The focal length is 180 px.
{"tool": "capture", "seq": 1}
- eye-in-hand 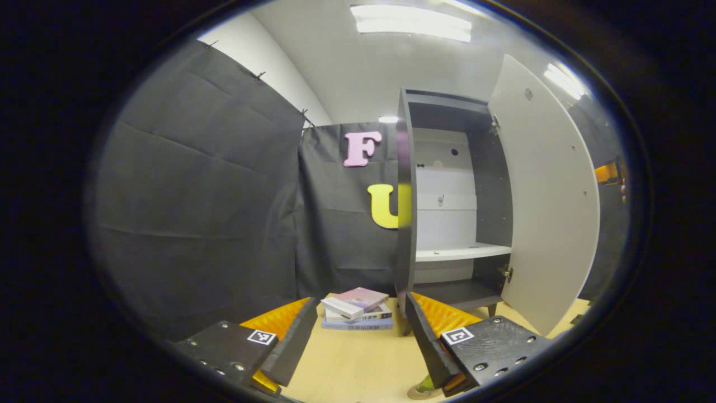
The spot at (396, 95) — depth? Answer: 2.065 meters
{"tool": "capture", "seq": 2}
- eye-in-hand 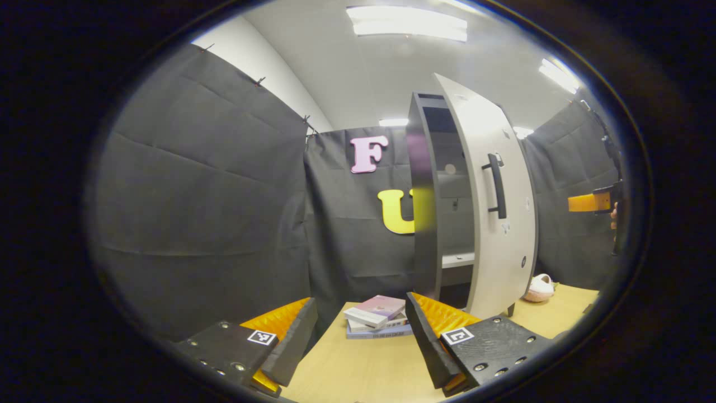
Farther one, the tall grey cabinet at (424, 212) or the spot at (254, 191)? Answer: the spot at (254, 191)
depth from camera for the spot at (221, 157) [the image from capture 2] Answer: 0.541 meters
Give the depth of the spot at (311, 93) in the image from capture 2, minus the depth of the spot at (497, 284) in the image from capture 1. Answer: 1.585 meters
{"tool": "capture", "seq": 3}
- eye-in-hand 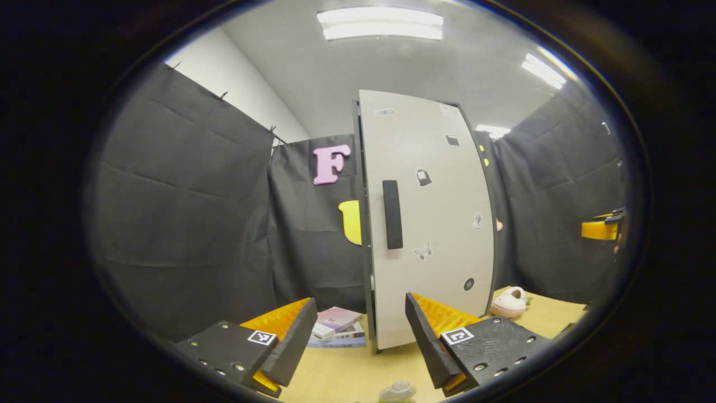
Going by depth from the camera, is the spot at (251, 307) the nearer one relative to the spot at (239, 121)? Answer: yes
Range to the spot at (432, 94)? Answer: 1.853 meters
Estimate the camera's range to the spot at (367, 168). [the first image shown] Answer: 1.140 meters
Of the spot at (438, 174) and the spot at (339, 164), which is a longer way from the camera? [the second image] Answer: the spot at (339, 164)
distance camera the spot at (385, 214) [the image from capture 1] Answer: 1.025 meters
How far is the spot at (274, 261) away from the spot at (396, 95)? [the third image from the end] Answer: 2.623 meters
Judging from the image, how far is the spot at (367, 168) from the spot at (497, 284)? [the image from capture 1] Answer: 1.016 meters
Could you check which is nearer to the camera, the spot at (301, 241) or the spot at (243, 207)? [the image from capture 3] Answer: the spot at (243, 207)
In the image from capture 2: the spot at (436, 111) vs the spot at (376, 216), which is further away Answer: the spot at (376, 216)
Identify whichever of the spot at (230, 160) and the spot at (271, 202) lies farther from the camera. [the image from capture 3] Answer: the spot at (271, 202)
